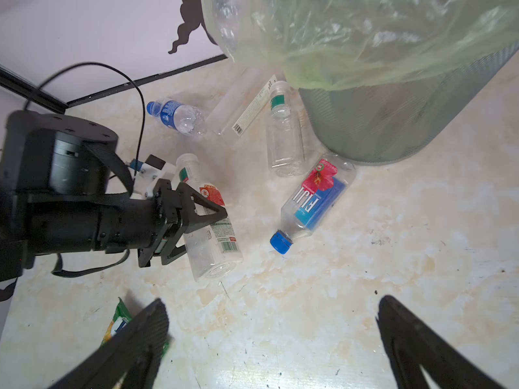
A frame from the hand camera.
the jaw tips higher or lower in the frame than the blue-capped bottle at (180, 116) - Lower.
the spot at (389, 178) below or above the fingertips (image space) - Above.
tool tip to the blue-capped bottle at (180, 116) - 43.4 cm.
